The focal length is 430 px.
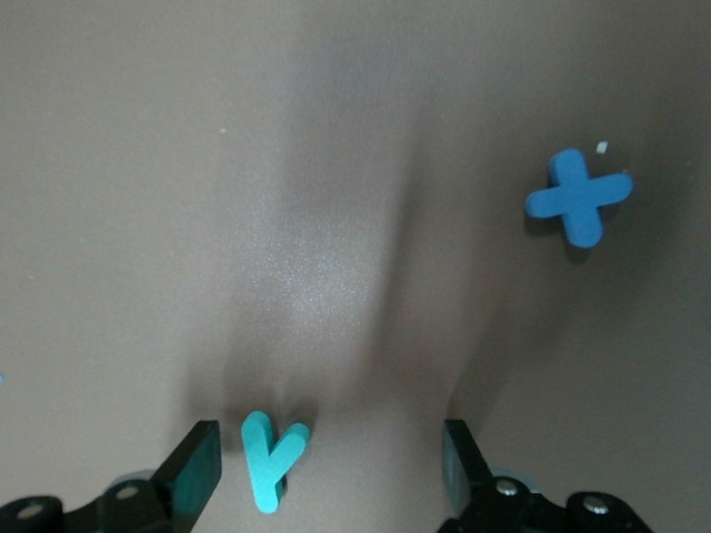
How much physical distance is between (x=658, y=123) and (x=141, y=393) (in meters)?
0.194

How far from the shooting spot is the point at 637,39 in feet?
0.418

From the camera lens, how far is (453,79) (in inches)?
5.26

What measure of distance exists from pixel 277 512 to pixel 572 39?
18.6 centimetres

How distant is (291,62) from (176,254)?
0.246 ft

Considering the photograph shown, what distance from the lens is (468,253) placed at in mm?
139

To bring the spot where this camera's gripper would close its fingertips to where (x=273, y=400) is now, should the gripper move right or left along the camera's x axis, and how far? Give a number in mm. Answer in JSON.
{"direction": "left", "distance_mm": 20}

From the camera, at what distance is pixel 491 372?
0.143m

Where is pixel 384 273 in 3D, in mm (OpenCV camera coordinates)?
(9, 1, 142)

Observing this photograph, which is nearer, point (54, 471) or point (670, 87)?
point (670, 87)

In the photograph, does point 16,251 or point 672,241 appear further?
point 16,251

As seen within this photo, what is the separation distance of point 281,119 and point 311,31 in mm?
29

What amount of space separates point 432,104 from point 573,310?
80mm

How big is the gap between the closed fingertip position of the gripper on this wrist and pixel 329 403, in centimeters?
2.2

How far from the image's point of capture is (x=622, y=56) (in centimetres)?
12.8

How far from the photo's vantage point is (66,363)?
0.516 feet

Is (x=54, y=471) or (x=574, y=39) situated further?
(x=54, y=471)

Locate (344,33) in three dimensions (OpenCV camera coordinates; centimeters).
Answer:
(-0.4, -7.5, 13.5)

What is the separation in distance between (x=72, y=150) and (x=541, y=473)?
0.195 m

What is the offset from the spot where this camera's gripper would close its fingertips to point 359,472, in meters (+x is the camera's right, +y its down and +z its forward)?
(0.010, 0.009, -0.013)

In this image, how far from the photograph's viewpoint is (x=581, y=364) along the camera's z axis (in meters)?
0.140

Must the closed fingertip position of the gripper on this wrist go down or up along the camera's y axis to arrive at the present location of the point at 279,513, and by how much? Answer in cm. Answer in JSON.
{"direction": "down", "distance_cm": 2.6}

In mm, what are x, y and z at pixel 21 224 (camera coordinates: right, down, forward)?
(-121, -17, 153)

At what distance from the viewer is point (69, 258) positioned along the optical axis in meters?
0.152

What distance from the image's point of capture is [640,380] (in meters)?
0.139
